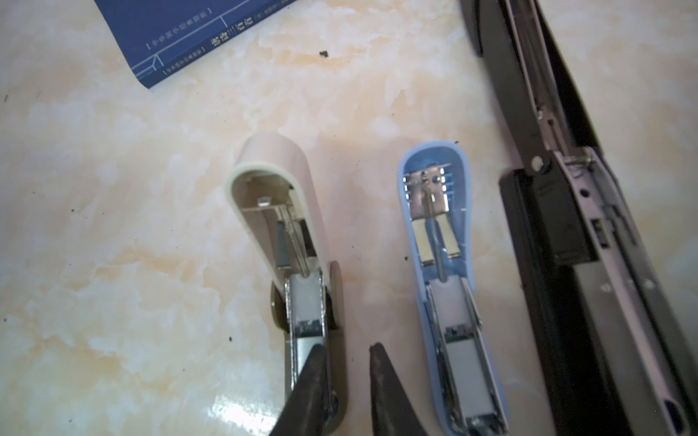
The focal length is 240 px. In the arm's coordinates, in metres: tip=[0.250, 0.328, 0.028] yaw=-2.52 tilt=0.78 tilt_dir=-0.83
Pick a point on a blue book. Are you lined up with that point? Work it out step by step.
Blue book: pixel (165, 32)
Where the gripper would land if it went straight down: (348, 350)
Error right in the picture ~ -0.121 m
Error up in the picture ~ 0.184 m
Picture right, in the arm's axes = (cos(yaw), sin(yaw)) = (cos(-2.52), sin(-2.52)) = (-0.813, -0.582)
Picture up, in the arm's axes = (-sin(yaw), cos(yaw)) = (0.582, -0.813)
Move = error right * picture right + error up * picture up = -0.121 * (-0.813, -0.582) + 0.184 * (0.582, -0.813) = (0.205, -0.079) m
Goal = tip + move = (0.250, 0.328) + (0.205, -0.079) = (0.455, 0.249) m
Distance to move = sqrt(0.205**2 + (-0.079)**2) = 0.220 m
Lined up (within 0.02 m)? 0.220 >= 0.02, so no
